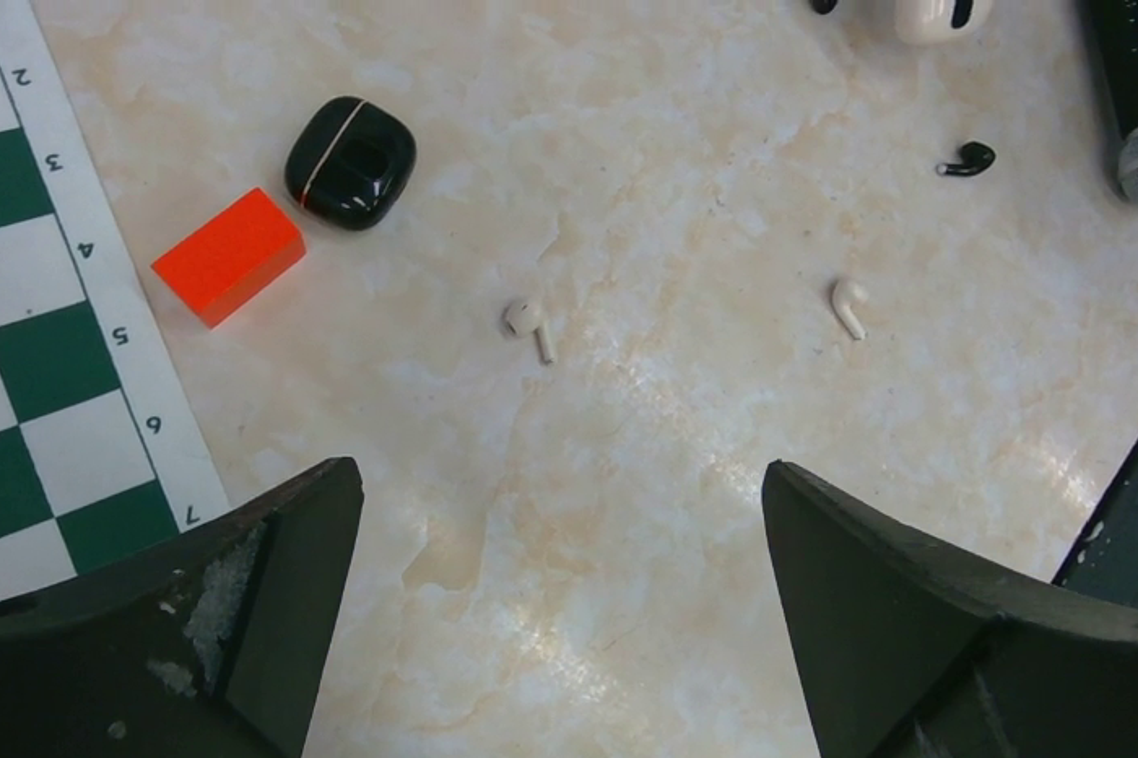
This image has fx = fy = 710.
Q: how long the orange block at pixel [244, 248] in real life
Round it.
A: Around 5 centimetres
Q: Checking: how far is the orange block at pixel [244, 248] from my camera right now? Round it.
A: Around 27 centimetres
